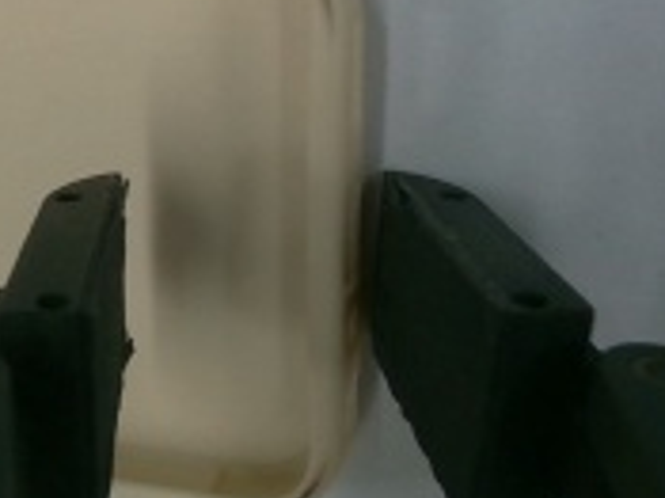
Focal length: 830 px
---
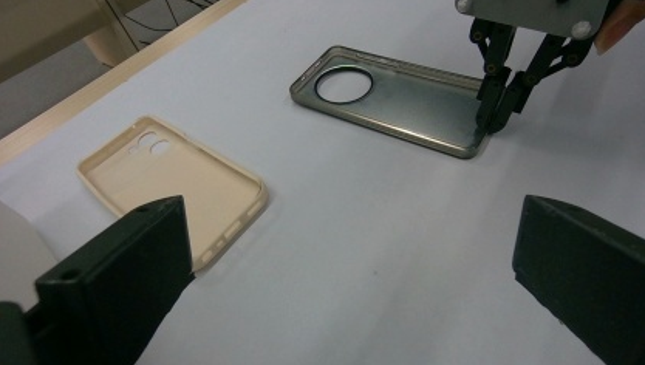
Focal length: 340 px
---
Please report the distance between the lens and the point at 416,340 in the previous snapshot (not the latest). 8.7 cm
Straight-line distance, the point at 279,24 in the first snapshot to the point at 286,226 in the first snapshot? 2.6 cm
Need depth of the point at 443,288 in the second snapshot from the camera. 18.3 cm
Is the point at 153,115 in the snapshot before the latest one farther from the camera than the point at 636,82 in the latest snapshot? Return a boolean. False
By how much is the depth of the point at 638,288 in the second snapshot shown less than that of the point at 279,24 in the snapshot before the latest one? 4.1 cm
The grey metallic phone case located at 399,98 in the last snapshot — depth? 28.8 cm
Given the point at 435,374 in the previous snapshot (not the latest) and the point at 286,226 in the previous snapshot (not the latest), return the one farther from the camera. The point at 286,226 in the previous snapshot (not the latest)
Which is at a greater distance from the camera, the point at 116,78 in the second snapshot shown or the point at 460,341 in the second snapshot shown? The point at 116,78 in the second snapshot shown
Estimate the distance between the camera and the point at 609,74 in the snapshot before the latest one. 9.9 cm
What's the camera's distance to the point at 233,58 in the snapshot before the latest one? 10.4 cm
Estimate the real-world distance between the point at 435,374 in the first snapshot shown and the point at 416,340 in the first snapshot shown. 0.5 cm
